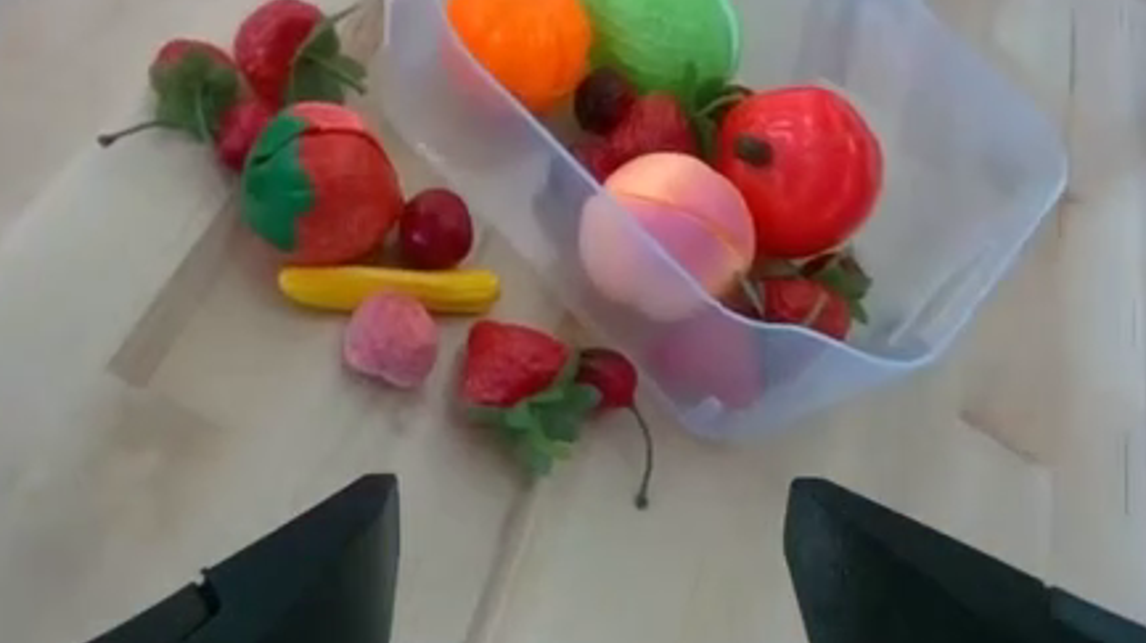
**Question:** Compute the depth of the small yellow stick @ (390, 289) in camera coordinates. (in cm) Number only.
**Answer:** 24.5

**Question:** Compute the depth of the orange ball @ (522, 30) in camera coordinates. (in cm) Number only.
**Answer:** 28.1

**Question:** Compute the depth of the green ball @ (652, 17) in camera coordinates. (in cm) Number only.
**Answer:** 29.8

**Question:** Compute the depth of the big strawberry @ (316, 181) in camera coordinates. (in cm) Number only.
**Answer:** 23.0

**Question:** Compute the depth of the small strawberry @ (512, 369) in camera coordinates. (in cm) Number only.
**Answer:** 23.8

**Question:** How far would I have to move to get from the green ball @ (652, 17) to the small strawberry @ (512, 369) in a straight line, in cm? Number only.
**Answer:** 14.5

